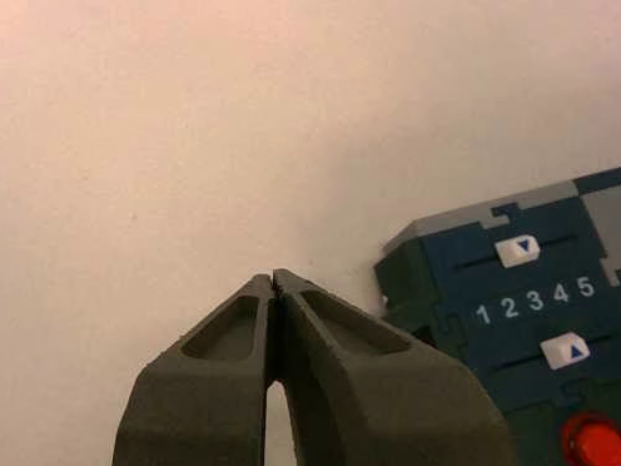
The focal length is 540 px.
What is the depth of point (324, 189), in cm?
40.5
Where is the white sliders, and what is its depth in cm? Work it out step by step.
Location: (520, 252)
Opposite edges: (497, 256), (538, 245)
Size in pixels = √((538 − 497)² + (256 − 245)²) = 42 px
Actual size ≈ 2.2 cm
Distance = focal length × actual size ÷ size in pixels = 540 × 2.2 ÷ 42 = 28.3 cm
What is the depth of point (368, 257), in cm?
38.9
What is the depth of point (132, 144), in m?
0.420
